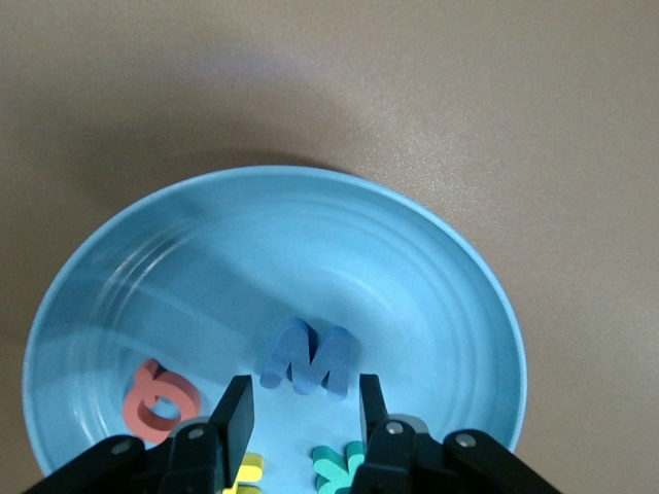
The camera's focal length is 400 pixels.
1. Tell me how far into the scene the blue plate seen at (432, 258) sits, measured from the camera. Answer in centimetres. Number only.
15.8
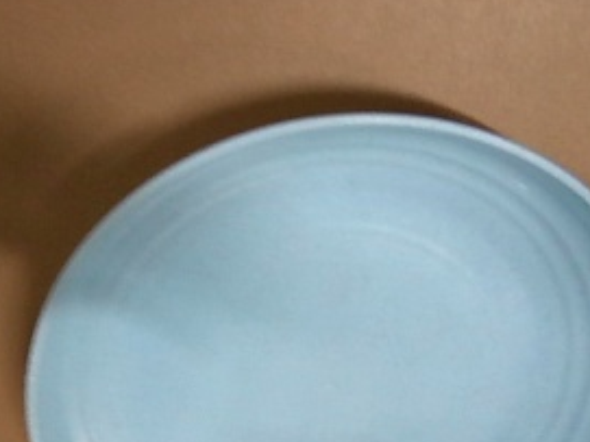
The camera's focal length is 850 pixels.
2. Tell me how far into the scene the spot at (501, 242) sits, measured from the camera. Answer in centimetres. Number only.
26.3
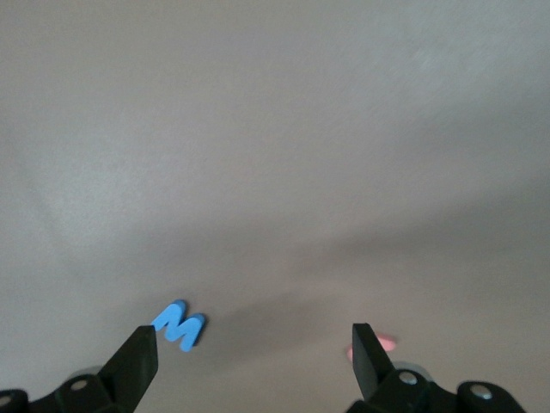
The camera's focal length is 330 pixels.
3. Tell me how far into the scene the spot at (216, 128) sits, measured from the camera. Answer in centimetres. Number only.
24.7
